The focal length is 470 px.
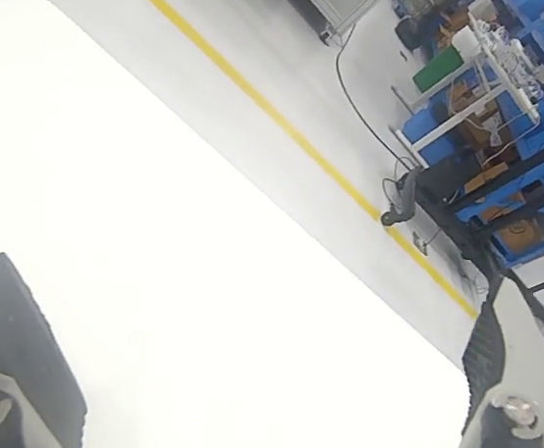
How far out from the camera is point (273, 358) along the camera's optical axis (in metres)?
0.413

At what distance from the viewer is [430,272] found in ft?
8.199

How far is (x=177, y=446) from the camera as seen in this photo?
1.005 feet

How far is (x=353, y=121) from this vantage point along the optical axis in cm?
280.3

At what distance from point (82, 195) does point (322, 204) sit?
1725 mm

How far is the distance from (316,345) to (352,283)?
5.15 inches

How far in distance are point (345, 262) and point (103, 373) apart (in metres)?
1.698

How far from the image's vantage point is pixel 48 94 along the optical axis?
1.236 ft

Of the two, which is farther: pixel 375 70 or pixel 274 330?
pixel 375 70

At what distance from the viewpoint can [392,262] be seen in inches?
88.26

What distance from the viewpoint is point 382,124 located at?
3.104m

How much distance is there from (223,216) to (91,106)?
14.9 cm

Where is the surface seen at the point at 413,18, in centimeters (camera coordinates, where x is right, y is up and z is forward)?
(149.2, 216.1, 507.6)

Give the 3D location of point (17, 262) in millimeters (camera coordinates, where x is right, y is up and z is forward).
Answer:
(-160, -24, 293)

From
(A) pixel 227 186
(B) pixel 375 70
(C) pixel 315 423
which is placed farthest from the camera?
(B) pixel 375 70

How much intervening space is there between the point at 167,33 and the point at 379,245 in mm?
1290

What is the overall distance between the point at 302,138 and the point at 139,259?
6.335 ft

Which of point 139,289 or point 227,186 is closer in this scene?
point 139,289

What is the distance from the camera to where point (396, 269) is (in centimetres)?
223.0

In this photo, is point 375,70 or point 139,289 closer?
point 139,289

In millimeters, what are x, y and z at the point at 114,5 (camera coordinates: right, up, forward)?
(-558, 773, 1723)

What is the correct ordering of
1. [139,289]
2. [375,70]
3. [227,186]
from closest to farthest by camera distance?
[139,289] < [227,186] < [375,70]

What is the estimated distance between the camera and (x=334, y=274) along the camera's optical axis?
21.70 inches
